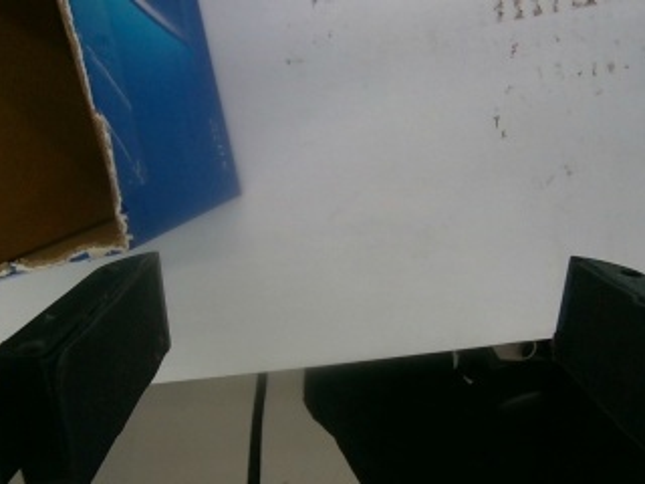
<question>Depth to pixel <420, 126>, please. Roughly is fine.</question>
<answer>Approximately 30 centimeters.</answer>
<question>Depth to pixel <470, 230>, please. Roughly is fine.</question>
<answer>Approximately 31 centimeters.</answer>
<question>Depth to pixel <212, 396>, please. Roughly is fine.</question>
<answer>Approximately 109 centimeters.</answer>
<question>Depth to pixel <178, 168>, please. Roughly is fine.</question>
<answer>Approximately 20 centimeters.</answer>
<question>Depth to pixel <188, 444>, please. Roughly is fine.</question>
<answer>Approximately 112 centimeters.</answer>
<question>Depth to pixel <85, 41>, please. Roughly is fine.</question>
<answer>Approximately 14 centimeters.</answer>
